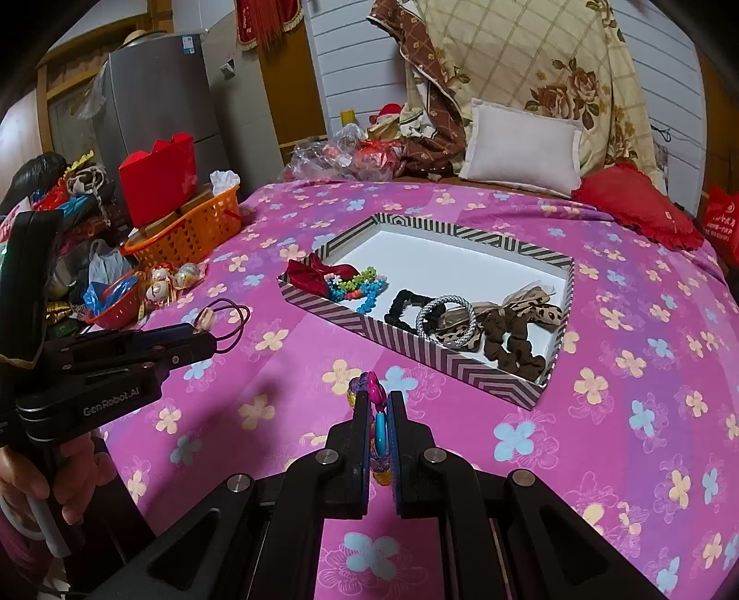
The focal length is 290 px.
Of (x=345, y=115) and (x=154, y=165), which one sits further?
(x=345, y=115)

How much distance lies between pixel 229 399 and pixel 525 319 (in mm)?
312

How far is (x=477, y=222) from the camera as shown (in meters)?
0.464

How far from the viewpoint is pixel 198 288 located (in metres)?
0.461

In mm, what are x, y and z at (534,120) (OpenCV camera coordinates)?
(565, -723, 671)

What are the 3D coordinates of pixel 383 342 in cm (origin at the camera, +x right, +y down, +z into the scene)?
(1.1, 1.4, 28.2)

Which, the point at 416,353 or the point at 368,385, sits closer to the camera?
the point at 368,385

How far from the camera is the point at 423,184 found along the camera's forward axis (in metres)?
0.692

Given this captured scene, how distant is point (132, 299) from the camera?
40.1 centimetres

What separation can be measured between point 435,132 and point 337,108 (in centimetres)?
55.7

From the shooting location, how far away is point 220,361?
30.8cm

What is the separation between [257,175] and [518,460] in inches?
74.72

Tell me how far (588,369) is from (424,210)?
43.9 centimetres

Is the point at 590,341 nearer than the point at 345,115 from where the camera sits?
Yes

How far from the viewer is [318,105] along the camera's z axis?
104.1cm

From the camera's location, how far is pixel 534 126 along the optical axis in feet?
2.196

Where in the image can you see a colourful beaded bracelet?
(377, 424)

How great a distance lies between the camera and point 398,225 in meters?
0.455
